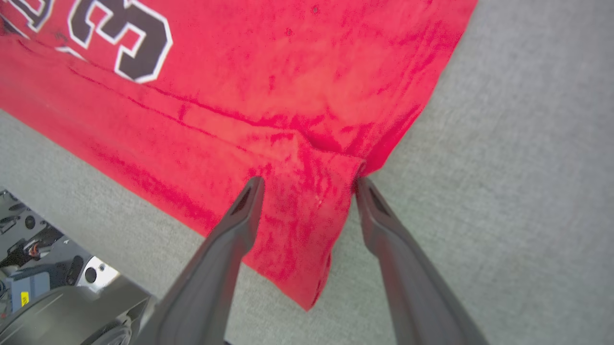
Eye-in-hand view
In this picture, how far from the camera is point [367, 42]? Round it. Answer in a sentence. -> Point [367, 42] has a depth from the camera of 0.12 metres.
In this picture, how far from the camera is point [58, 315]? Round it. Answer in a sentence. -> Point [58, 315] has a depth from the camera of 0.26 metres.
In this picture, how far from the camera is point [57, 171]? Round it. Answer in a sentence. -> Point [57, 171] has a depth from the camera of 0.16 metres.
In this picture, how far from the camera is point [241, 35]? Round it. Answer in a sentence. -> Point [241, 35] has a depth from the camera of 0.13 metres.
In this picture, how far from the camera is point [276, 18]? Round it. Answer in a sentence. -> Point [276, 18] has a depth from the camera of 0.13 metres.
In this picture, how far from the camera is point [217, 86]? Round it. Answer in a sentence. -> Point [217, 86] has a depth from the camera of 0.14 metres.
How far does the camera sit from point [123, 317]? Round it. Answer in a sentence. -> The camera depth at point [123, 317] is 0.33 metres.
